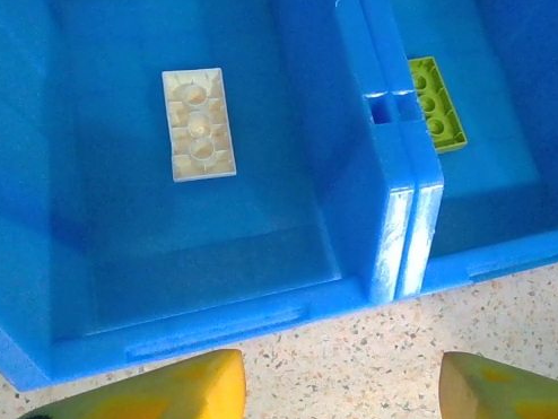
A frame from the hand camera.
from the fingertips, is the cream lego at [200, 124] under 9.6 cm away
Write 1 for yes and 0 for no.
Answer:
0
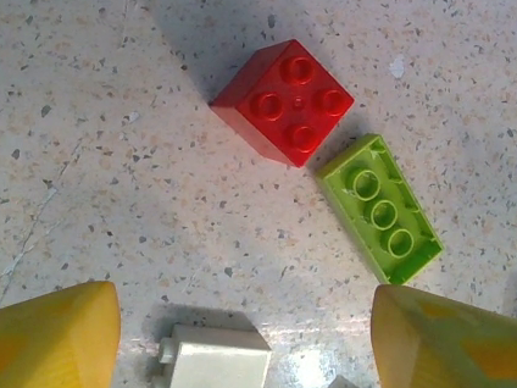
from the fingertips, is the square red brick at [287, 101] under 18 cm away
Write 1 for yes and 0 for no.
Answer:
1
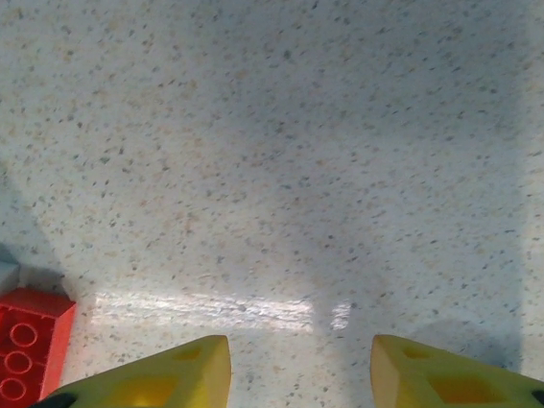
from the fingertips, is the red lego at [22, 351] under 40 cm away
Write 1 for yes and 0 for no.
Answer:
1
